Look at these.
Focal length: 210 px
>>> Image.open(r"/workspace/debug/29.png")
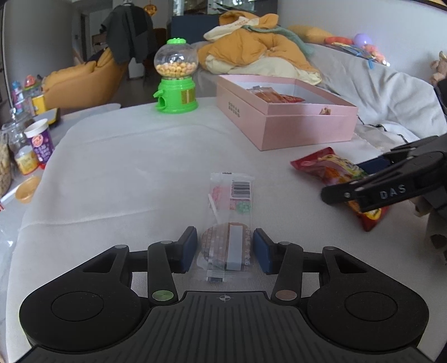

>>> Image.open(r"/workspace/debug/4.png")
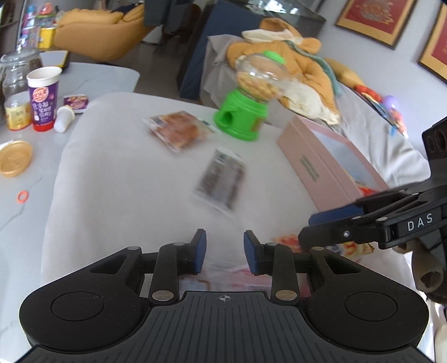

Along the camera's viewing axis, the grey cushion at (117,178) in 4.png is 6.9 inches out.
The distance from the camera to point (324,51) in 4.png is 55.0 inches.
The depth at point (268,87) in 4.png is 11.2 inches.
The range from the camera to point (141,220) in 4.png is 6.2 inches.
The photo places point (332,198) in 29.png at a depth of 7.2 inches.
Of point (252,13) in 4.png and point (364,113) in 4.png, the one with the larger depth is point (252,13) in 4.png.
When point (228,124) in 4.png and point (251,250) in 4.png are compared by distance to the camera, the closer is point (251,250) in 4.png.
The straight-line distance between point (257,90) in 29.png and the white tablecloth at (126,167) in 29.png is 9.0 inches.
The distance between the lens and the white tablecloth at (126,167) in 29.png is 9.2 inches.
